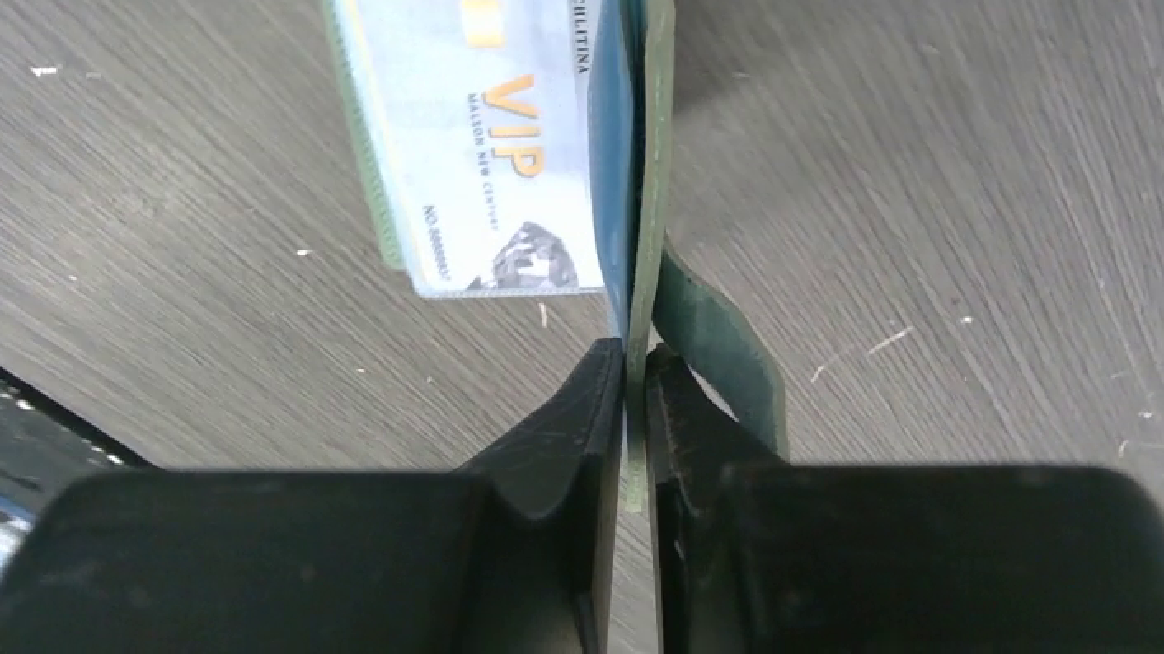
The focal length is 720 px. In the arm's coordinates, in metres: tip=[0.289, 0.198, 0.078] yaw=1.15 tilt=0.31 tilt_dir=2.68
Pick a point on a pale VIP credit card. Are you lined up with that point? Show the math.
Pale VIP credit card: at (470, 43)
Where the gripper would land: (629, 202)
Gap right in the image ≈ -0.035 m
Gap up in the image ≈ 0.053 m
Image right, in the arm's axes = (cos(yaw), sin(yaw)) = (cos(1.15), sin(1.15)) = (0.408, 0.913)
Image up, in the arm's axes = (-sin(yaw), cos(yaw)) = (-0.913, 0.408)
Move = gap right · image right + gap up · image up = -0.035 · (0.408, 0.913) + 0.053 · (-0.913, 0.408) = (-0.063, -0.010) m
New position = tip + move = (0.289, 0.198) + (-0.063, -0.010) = (0.226, 0.188) m
Length of the move = √((-0.063)² + (-0.010)²) = 0.064 m
Lined up (within 0.02 m)? 0.064 ≥ 0.02, so no
